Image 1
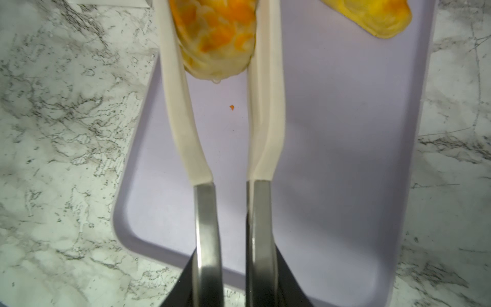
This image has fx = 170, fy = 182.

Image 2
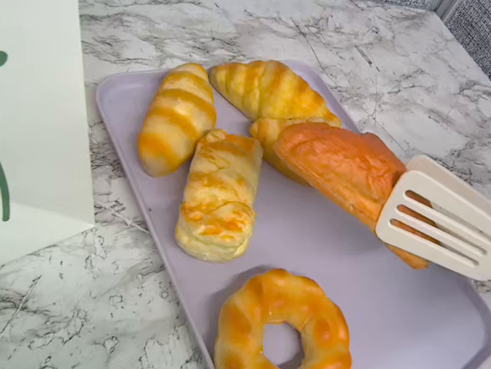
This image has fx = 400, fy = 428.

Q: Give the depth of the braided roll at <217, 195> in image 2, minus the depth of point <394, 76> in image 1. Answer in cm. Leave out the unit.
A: 14.1
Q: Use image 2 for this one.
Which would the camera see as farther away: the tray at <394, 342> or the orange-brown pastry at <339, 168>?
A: tray
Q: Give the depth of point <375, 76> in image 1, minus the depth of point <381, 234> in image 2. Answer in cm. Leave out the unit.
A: -7.2
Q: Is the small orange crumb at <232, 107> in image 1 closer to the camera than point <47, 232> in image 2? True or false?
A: True
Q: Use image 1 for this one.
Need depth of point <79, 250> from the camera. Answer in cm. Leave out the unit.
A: 18.5
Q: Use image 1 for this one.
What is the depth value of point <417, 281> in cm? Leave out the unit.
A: 15.9
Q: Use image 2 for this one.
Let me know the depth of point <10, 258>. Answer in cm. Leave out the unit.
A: 29.5
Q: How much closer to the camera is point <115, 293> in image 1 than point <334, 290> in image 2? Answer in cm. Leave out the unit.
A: 16.7
